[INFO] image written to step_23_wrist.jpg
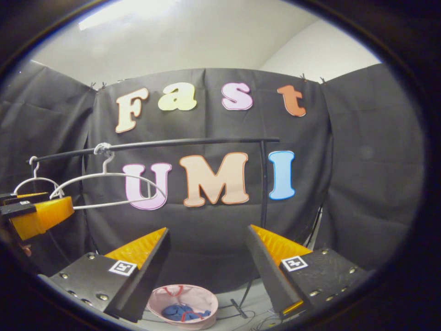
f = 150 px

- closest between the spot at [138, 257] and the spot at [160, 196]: spot at [138, 257]
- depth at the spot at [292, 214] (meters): 0.69
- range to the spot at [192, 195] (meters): 0.71
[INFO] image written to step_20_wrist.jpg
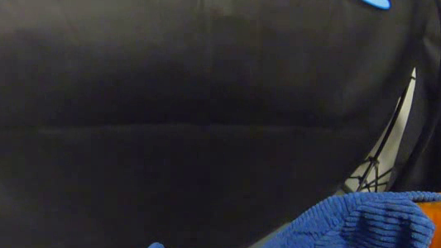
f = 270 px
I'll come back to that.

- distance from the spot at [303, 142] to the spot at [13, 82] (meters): 0.56
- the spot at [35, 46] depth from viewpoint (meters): 0.33
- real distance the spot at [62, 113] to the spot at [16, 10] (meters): 0.23
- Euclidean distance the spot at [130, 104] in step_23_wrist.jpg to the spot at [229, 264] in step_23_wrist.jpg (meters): 1.27
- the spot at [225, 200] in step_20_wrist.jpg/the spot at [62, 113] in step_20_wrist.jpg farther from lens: spot at [225, 200] in step_20_wrist.jpg
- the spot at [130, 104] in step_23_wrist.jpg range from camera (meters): 0.71
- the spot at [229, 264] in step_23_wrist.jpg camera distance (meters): 0.69
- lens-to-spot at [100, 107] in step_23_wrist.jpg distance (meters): 0.66
